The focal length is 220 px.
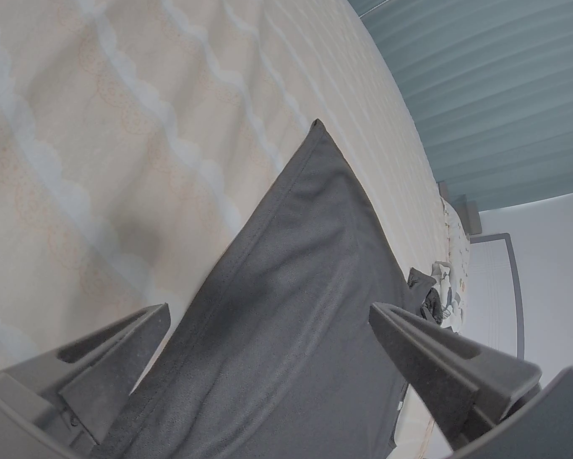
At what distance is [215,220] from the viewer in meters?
0.146

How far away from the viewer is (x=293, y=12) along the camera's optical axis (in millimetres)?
274

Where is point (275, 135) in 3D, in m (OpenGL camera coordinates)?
(-0.010, 0.092, -0.202)

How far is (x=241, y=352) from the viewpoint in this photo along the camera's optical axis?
0.471 ft

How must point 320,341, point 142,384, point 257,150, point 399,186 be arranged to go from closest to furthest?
point 142,384 → point 257,150 → point 320,341 → point 399,186

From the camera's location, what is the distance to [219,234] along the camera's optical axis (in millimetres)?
147

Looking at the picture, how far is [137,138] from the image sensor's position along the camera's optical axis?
0.357 ft

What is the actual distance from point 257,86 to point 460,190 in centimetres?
200.3

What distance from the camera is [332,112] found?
300 millimetres

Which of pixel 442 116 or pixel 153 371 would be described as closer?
pixel 153 371

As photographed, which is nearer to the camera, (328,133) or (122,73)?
(122,73)

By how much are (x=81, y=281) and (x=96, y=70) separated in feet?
0.423

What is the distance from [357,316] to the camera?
266mm

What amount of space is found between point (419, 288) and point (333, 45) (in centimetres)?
59.2

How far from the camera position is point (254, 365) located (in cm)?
15.0

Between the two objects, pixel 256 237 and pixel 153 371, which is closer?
pixel 153 371

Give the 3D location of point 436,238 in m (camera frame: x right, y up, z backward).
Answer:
(0.660, -0.055, -0.869)

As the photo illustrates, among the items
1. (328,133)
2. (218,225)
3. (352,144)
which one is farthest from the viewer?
(352,144)

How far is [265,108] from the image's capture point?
19.4cm

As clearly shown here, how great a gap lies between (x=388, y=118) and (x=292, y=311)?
24.81 inches

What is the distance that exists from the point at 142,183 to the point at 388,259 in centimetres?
37.2

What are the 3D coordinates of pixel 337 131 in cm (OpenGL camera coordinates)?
(7.7, 14.4, -30.1)

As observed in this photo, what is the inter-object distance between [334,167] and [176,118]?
0.190m
